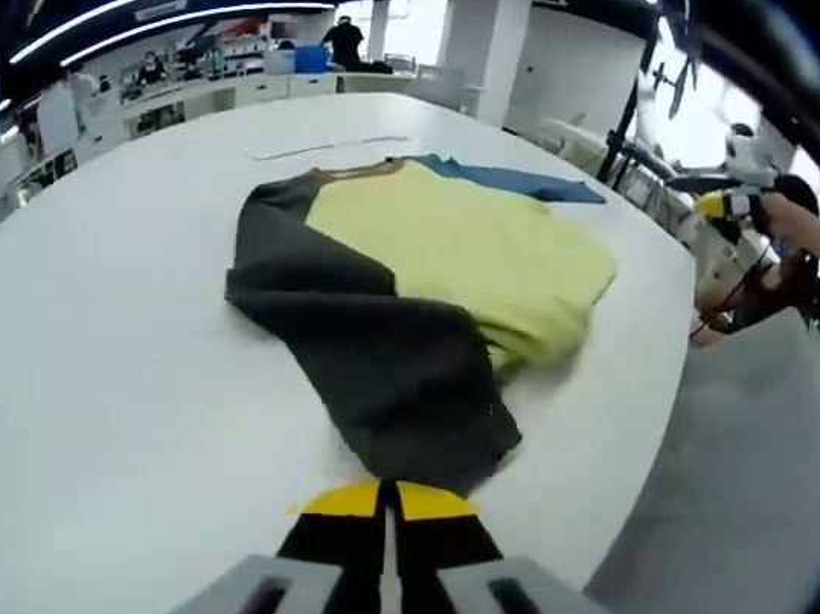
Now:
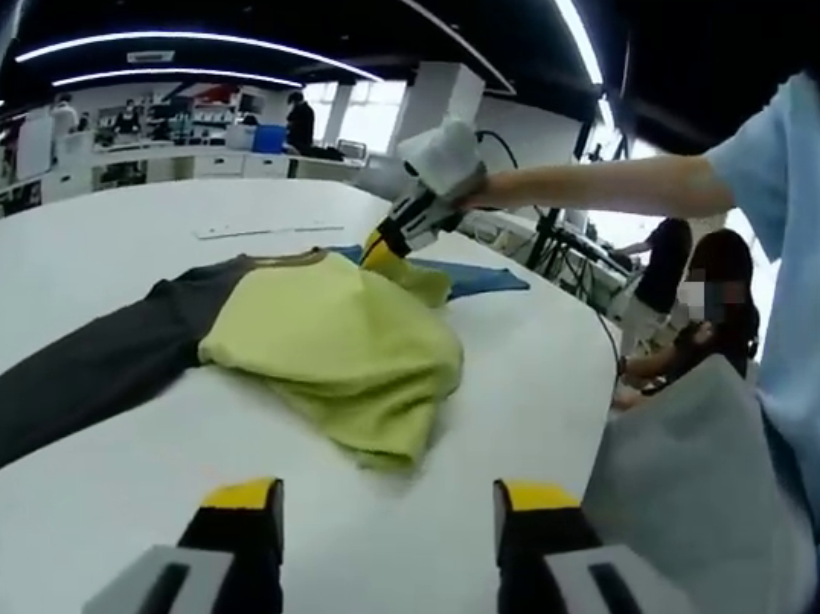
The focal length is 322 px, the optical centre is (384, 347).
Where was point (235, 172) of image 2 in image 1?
[280, 96]
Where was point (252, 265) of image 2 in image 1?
[325, 179]
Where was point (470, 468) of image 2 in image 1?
[567, 391]
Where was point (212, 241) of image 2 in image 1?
[272, 161]
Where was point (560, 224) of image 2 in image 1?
[631, 140]
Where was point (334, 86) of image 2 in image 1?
[369, 2]
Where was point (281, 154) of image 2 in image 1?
[326, 73]
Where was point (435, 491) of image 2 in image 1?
[536, 415]
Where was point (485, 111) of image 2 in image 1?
[536, 22]
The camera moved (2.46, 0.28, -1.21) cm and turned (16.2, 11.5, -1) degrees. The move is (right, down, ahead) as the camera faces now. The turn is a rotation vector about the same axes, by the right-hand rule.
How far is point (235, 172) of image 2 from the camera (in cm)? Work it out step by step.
Match in image 1: (280, 96)
Lens distortion: too large to triangulate
Depth by eye ≈ 195.5 cm
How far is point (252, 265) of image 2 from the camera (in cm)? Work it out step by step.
Match in image 1: (325, 179)
Lens distortion: too large to triangulate
Depth by eye ≈ 36.6 cm
